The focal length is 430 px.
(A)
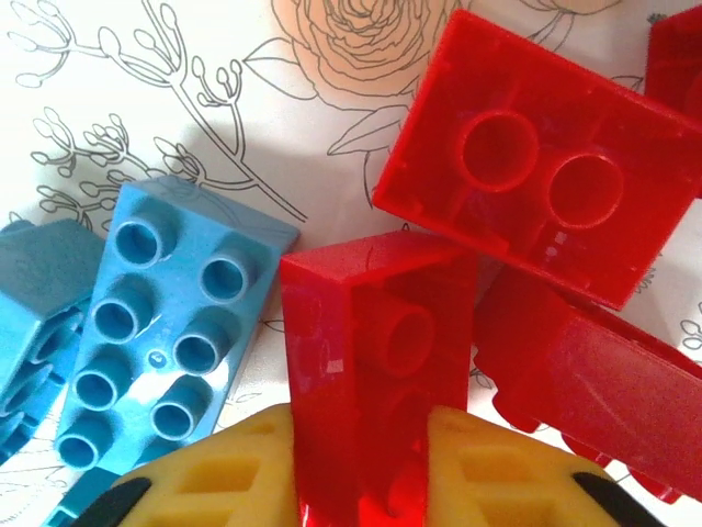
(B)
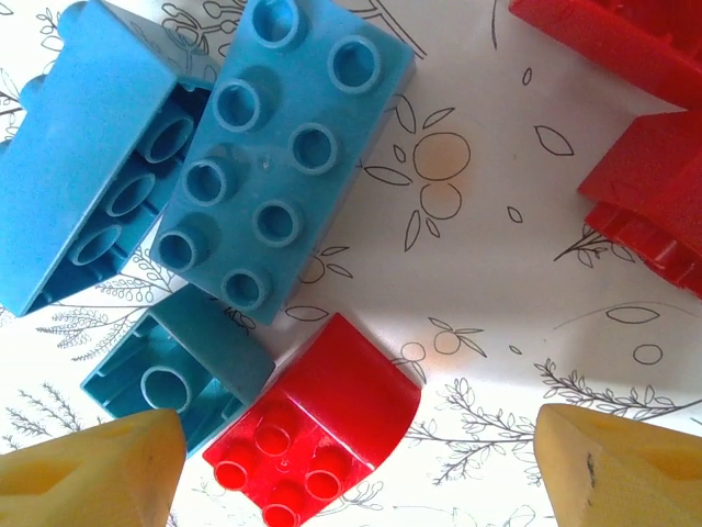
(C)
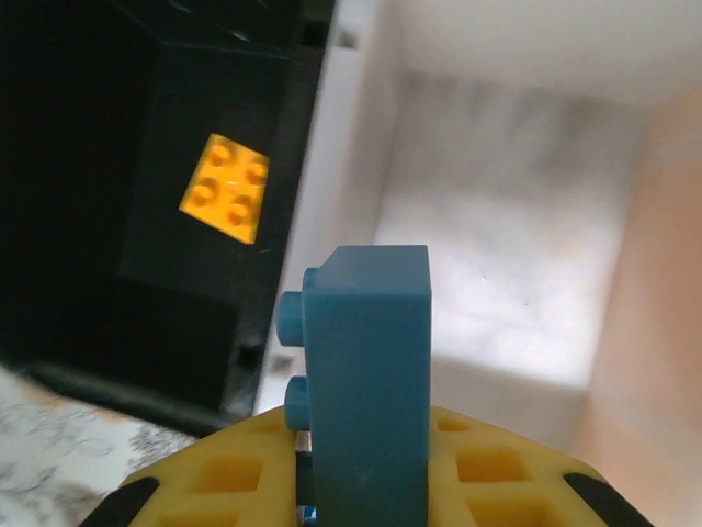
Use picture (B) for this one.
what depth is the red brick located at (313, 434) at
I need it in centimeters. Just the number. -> 10.2
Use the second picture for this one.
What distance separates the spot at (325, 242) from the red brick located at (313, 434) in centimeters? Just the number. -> 4.6
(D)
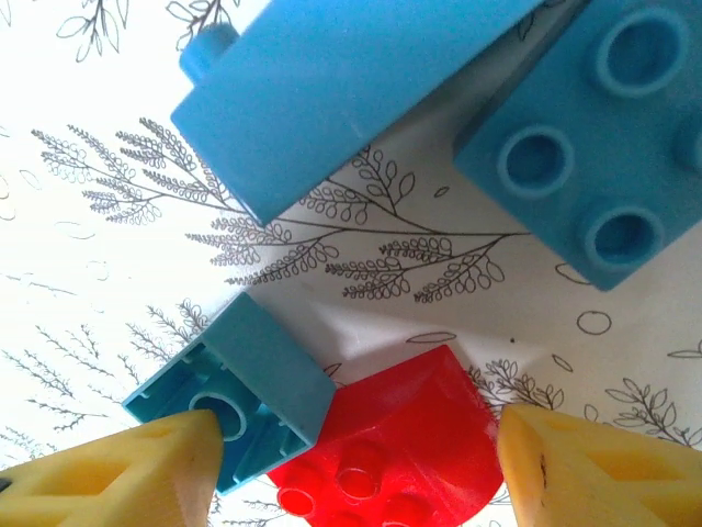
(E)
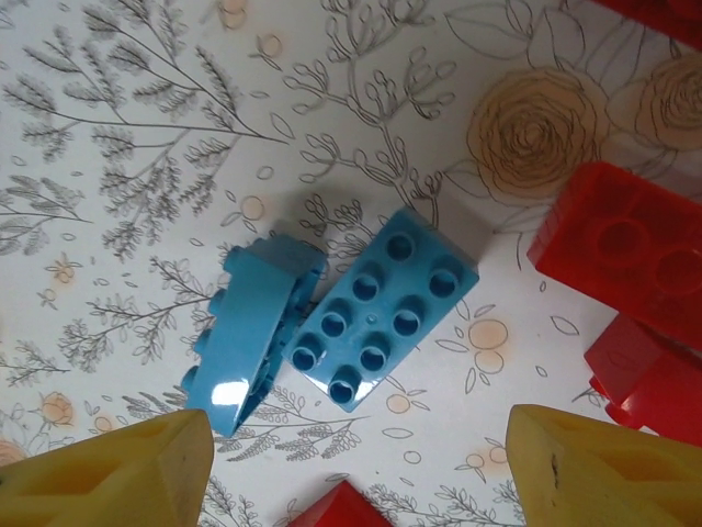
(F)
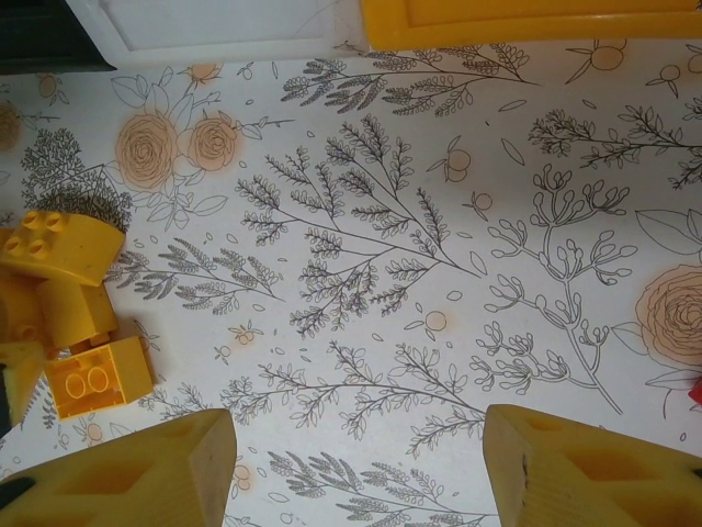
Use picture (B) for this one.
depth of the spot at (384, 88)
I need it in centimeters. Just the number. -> 7.8
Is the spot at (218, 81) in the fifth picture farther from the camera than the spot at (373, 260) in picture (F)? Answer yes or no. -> No
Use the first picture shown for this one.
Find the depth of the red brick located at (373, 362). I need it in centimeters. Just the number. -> 7.4
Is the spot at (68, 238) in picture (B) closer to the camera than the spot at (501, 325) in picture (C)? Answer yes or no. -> Yes
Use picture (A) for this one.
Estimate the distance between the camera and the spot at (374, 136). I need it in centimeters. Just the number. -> 9.0
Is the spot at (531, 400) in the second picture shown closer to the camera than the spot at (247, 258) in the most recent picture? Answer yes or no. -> Yes
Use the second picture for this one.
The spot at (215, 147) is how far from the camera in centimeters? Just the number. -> 8.4
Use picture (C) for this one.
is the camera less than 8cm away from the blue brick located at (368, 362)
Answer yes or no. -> Yes
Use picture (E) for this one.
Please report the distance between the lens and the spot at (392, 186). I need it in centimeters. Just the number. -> 14.2
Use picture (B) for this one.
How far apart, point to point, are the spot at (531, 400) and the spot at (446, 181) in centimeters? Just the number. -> 6.1
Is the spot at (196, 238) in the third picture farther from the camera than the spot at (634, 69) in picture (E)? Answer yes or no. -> Yes
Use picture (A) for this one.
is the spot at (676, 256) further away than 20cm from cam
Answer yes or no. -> No
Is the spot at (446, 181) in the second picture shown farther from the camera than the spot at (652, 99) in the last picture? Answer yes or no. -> No
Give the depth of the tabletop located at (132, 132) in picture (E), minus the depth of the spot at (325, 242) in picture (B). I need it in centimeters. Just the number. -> 5.4
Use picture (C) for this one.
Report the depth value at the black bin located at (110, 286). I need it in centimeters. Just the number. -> 20.5
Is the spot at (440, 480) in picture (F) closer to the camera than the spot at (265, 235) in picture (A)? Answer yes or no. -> No
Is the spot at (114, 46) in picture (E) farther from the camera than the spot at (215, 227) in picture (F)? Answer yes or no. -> No
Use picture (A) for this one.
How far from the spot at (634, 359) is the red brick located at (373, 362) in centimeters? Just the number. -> 4.2
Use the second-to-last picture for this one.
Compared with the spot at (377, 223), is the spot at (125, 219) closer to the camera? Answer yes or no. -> No
